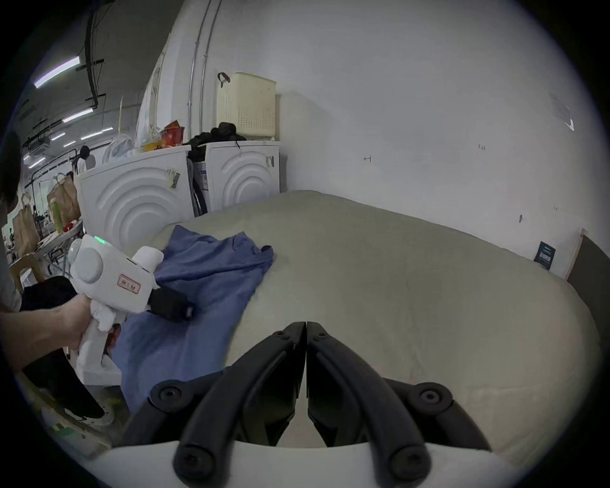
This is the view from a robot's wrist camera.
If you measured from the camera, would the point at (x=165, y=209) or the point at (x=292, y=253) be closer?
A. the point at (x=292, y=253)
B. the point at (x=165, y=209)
A
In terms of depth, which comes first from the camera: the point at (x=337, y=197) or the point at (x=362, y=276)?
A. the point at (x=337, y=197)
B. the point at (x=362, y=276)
B
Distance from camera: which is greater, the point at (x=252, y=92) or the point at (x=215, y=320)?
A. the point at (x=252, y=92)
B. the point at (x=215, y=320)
A
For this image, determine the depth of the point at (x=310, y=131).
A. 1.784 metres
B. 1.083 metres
B
